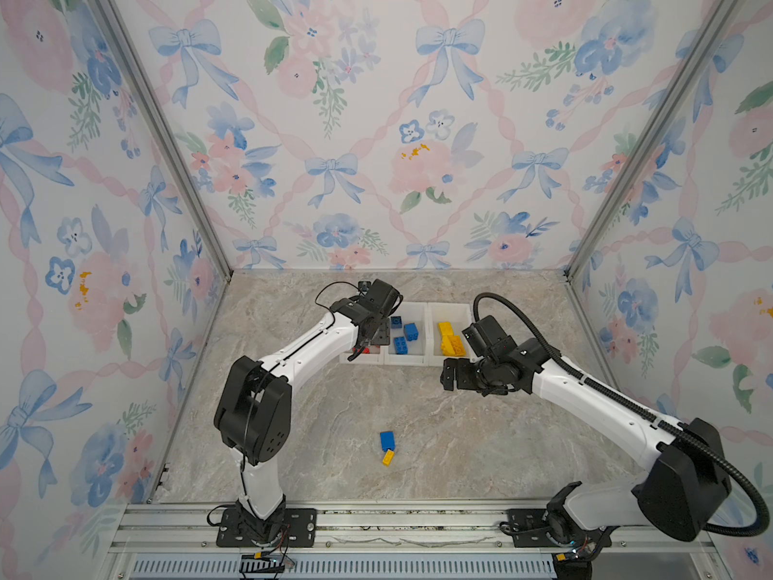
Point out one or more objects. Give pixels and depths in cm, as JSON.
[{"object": "yellow lego brick", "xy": [447, 329], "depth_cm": 106.0}, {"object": "blue lego brick", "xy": [388, 441], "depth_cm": 87.0}, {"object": "blue lego brick", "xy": [401, 348], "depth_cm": 101.8}, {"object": "blue lego brick", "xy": [411, 329], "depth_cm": 105.2}, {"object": "aluminium rail frame", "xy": [367, 542], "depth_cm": 74.4}]
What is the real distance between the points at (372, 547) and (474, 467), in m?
0.281
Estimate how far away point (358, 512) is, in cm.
78.7
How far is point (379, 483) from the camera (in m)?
0.816
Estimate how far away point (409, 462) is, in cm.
84.4
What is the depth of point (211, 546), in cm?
73.8
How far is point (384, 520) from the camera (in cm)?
77.1
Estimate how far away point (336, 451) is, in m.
0.860
